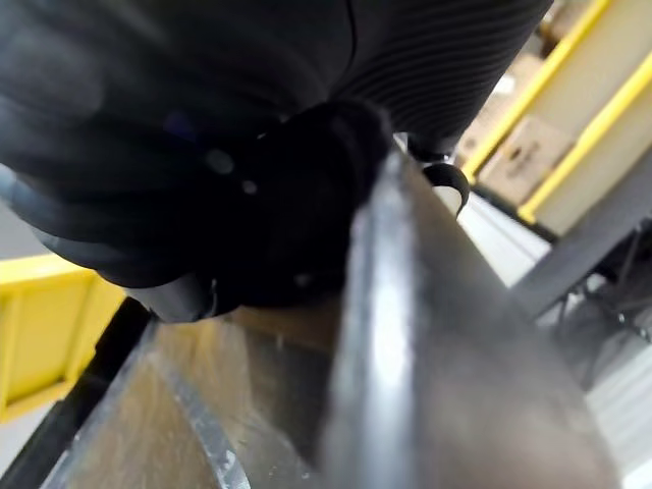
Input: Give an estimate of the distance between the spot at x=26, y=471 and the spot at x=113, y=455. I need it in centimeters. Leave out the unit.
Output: 4.0
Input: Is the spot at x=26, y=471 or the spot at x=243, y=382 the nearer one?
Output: spot at x=243, y=382
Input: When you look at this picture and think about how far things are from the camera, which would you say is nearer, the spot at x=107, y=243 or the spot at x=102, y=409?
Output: spot at x=107, y=243
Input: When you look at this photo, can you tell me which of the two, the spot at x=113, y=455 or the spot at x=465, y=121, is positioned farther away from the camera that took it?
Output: spot at x=465, y=121
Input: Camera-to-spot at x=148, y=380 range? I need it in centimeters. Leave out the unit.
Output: 12.0
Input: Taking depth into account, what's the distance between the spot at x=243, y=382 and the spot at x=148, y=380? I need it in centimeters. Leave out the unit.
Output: 5.2
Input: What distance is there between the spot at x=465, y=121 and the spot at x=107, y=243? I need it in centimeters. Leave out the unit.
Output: 14.0
